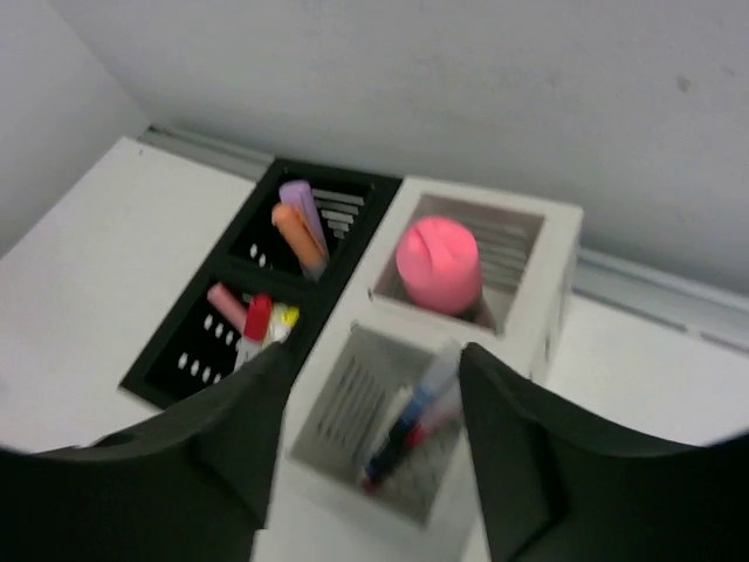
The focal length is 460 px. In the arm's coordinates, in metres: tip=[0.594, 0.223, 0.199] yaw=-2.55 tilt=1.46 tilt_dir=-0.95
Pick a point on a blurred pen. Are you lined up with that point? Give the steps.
Blurred pen: at (411, 425)
Spot straight below the gripper: (461, 481)
Error right in the picture ~ -0.012 m
Error up in the picture ~ 0.011 m
Picture right, in the arm's axes = (cos(yaw), sin(yaw)) = (cos(-2.55), sin(-2.55)) = (-0.830, -0.558)
Picture up, in the arm's axes = (-sin(yaw), cos(yaw)) = (0.558, -0.830)
Move = error right * picture right + error up * picture up = -0.012 * (-0.830, -0.558) + 0.011 * (0.558, -0.830) = (0.016, -0.002) m
New position = tip + move = (0.594, 0.223) + (0.016, -0.002) = (0.610, 0.221) m
Distance to move = sqrt(0.016**2 + (-0.002)**2) = 0.016 m
Lined up (within 0.02 m)? 0.016 < 0.02, so yes
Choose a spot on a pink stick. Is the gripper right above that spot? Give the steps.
Pink stick: at (228, 305)
Spot straight below the gripper: (461, 481)
Error right in the picture ~ -0.121 m
Error up in the picture ~ 0.090 m
Picture right, in the arm's axes = (cos(yaw), sin(yaw)) = (cos(-2.55), sin(-2.55)) = (-0.830, -0.558)
Picture up, in the arm's axes = (-sin(yaw), cos(yaw)) = (0.558, -0.830)
Move = error right * picture right + error up * picture up = -0.121 * (-0.830, -0.558) + 0.090 * (0.558, -0.830) = (0.151, -0.007) m
New position = tip + move = (0.594, 0.223) + (0.151, -0.007) = (0.745, 0.216) m
Distance to move = sqrt(0.151**2 + (-0.007)**2) = 0.151 m
Lined up (within 0.02 m)? 0.151 >= 0.02, so no
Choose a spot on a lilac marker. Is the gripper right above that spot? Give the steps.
Lilac marker: at (297, 197)
Spot straight below the gripper: (461, 481)
Error right in the picture ~ -0.077 m
Error up in the picture ~ 0.162 m
Picture right, in the arm's axes = (cos(yaw), sin(yaw)) = (cos(-2.55), sin(-2.55)) = (-0.830, -0.558)
Picture up, in the arm's axes = (-sin(yaw), cos(yaw)) = (0.558, -0.830)
Move = error right * picture right + error up * picture up = -0.077 * (-0.830, -0.558) + 0.162 * (0.558, -0.830) = (0.154, -0.091) m
New position = tip + move = (0.594, 0.223) + (0.154, -0.091) = (0.748, 0.132) m
Distance to move = sqrt(0.154**2 + (-0.091)**2) = 0.179 m
Lined up (within 0.02 m)? 0.179 >= 0.02, so no
